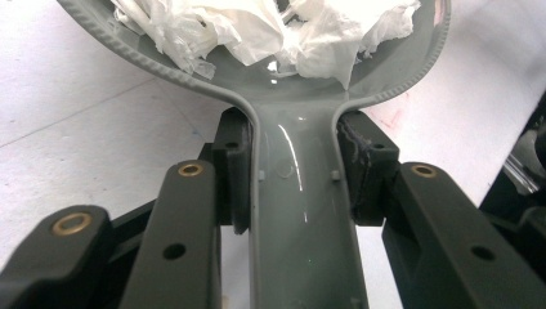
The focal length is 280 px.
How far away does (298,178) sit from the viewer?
0.084m

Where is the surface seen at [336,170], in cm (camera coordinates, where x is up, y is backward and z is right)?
(-0.5, -8.5, 1.9)

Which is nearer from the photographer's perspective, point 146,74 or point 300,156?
point 300,156

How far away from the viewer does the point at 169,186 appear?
68 mm

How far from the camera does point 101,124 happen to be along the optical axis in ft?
0.479

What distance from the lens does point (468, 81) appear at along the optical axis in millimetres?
254

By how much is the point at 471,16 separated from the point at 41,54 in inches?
15.59

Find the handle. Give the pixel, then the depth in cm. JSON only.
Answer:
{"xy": [299, 219], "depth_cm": 7.8}

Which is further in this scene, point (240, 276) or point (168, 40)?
point (240, 276)

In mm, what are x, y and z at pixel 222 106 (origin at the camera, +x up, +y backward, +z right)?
(30, -171, -31)

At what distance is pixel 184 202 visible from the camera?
0.206 ft

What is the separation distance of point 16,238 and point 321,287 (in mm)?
129

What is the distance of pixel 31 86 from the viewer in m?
0.143

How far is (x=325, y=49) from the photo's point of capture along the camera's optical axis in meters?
0.106

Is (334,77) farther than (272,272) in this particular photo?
Yes

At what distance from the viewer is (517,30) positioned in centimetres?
32.7

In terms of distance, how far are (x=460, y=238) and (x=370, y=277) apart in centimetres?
11.2

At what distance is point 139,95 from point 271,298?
136 millimetres
